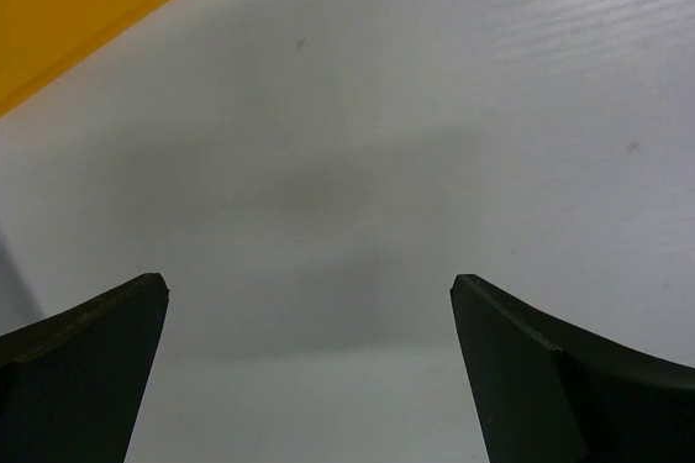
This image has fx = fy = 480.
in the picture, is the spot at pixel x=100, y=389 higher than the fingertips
no
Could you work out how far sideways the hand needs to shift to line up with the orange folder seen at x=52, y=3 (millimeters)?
left 105 mm
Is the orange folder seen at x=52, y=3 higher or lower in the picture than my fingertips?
higher
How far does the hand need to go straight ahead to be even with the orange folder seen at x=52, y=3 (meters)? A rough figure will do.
0.11 m
